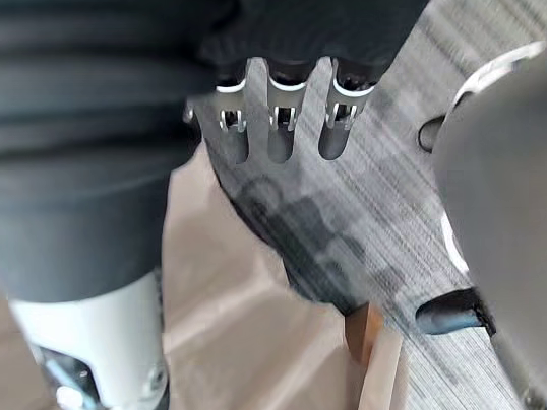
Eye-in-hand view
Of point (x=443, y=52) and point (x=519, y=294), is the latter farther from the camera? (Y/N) N.
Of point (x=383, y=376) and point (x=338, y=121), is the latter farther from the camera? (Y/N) N.
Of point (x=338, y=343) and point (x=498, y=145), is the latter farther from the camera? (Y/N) N.
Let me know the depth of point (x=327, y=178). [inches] 23.4 inches.
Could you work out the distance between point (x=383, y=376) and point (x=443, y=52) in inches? 19.4 inches.
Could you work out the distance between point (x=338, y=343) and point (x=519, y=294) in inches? 11.8 inches.
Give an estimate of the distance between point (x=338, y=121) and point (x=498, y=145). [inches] 2.8 inches.
